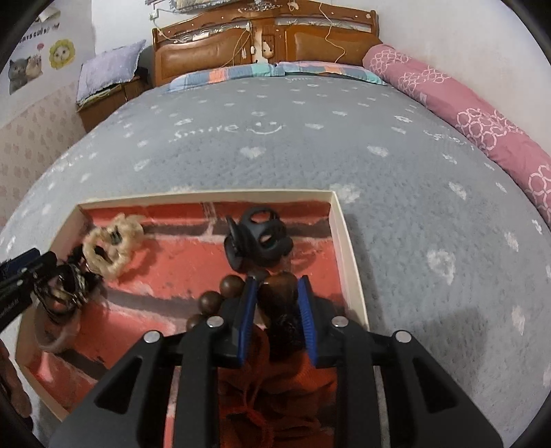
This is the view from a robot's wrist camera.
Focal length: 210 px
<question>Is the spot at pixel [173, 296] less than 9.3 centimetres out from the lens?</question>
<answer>No</answer>
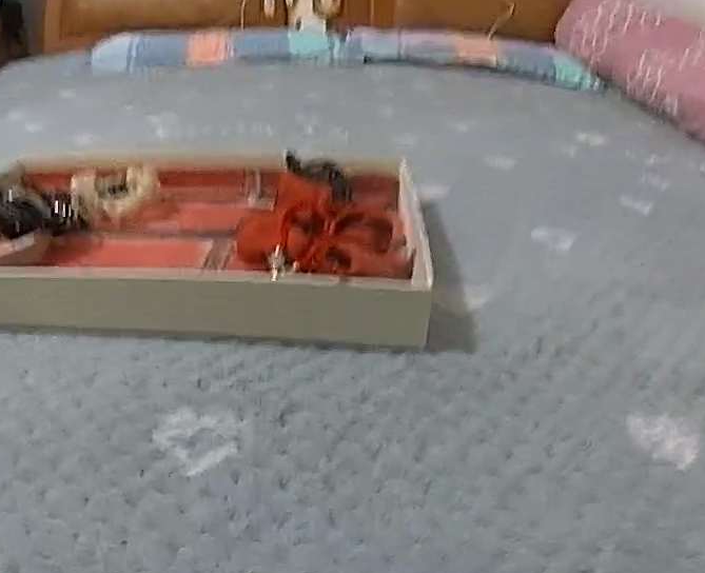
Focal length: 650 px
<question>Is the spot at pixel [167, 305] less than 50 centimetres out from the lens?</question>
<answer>Yes</answer>
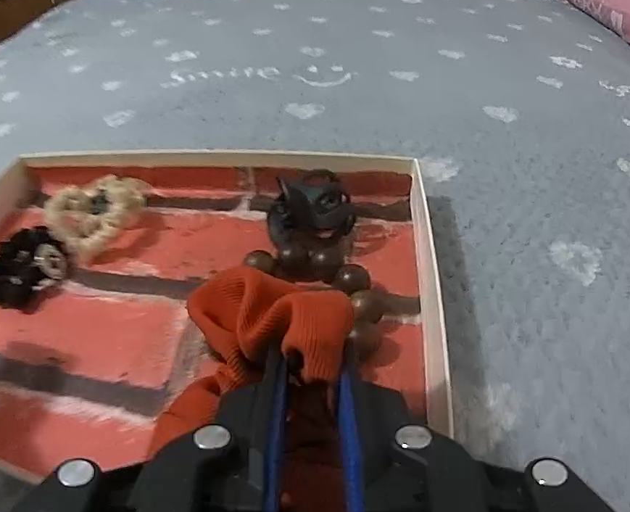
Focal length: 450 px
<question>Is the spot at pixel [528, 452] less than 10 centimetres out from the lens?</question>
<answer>No</answer>
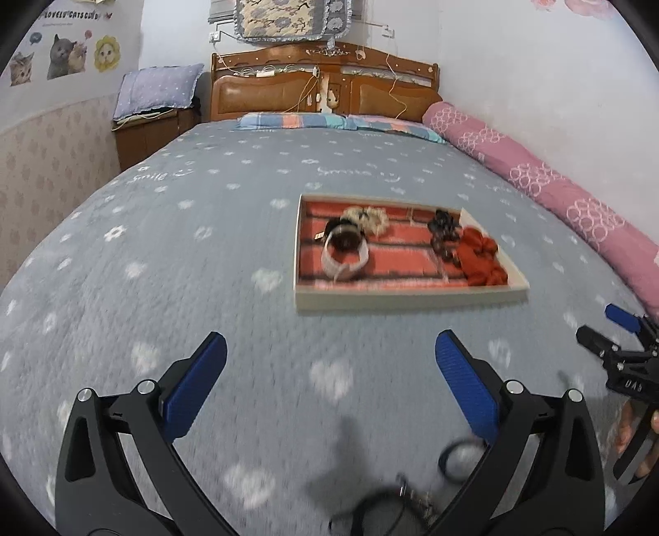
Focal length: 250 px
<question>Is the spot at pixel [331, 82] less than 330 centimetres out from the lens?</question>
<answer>Yes</answer>
